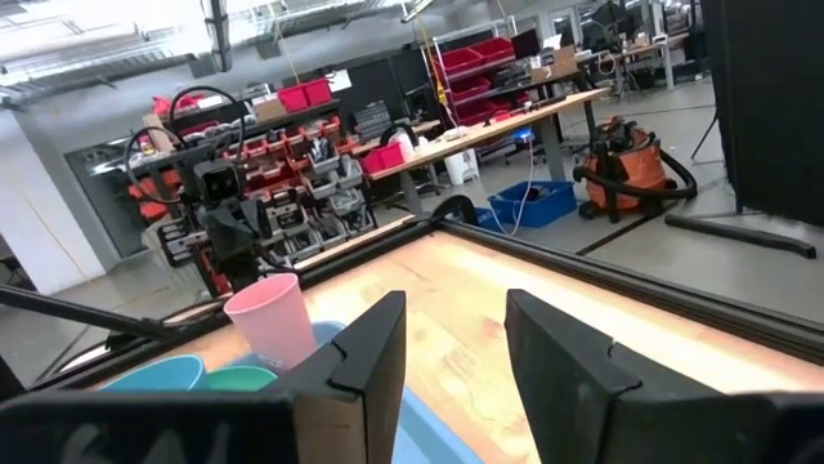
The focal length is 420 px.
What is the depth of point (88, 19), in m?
3.765
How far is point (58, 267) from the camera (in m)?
4.399
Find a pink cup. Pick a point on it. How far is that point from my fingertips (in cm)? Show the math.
Where the fingertips would meet: pixel (454, 305), depth ≈ 10.9 cm
Pink cup: pixel (264, 308), depth ≈ 42.6 cm
Forward = object depth - fingertip depth = 42.6 - 10.9 = 31.7 cm
Right of the fingertips ≈ -16.4 cm
Down from the fingertips ≈ 5.8 cm
Distance = sqrt(forward^2 + right^2 + down^2) = sqrt(31.7^2 + (-16.4)^2 + 5.8^2) = 36.2 cm
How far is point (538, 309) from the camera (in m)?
0.091
